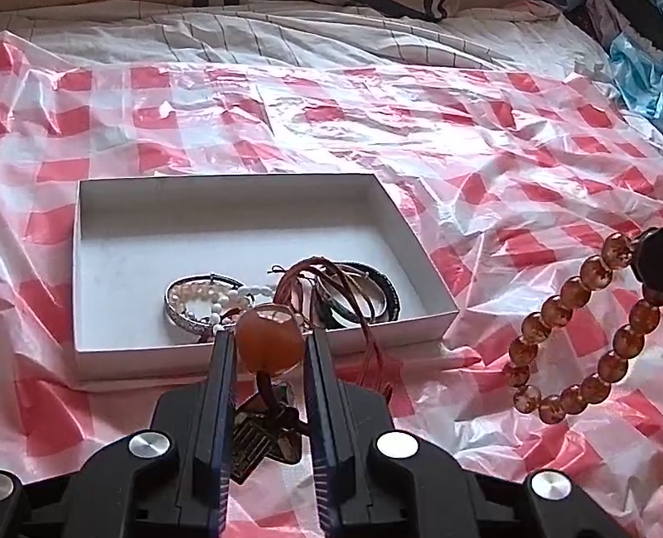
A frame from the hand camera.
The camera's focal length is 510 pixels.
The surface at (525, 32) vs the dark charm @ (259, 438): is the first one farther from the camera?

yes

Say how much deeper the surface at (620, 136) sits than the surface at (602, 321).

0.367 m

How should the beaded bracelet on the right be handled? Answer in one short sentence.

Lift it gently without pulling hard, so the string does not snap.

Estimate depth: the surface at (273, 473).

0.298 m

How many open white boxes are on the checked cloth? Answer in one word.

One

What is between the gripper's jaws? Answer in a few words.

A large orange bead

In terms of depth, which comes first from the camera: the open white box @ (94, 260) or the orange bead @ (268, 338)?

the orange bead

